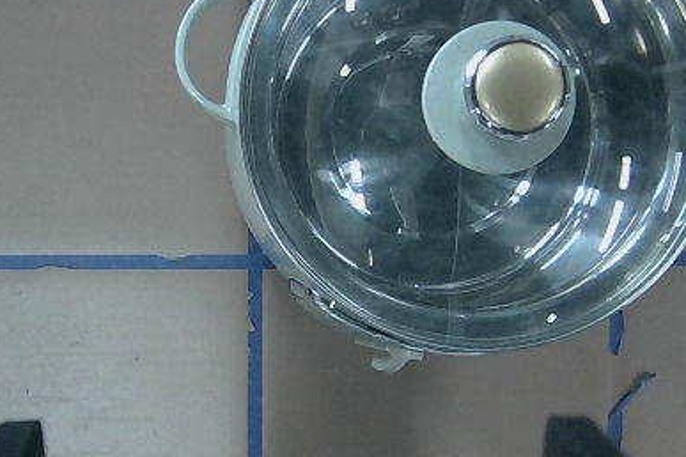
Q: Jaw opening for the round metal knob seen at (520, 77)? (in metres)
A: 0.038 m
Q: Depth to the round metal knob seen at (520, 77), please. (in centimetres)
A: 34.5 cm
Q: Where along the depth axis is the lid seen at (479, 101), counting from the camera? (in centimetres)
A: 34.7 cm
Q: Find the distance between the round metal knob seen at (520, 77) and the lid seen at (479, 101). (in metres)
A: 0.019 m
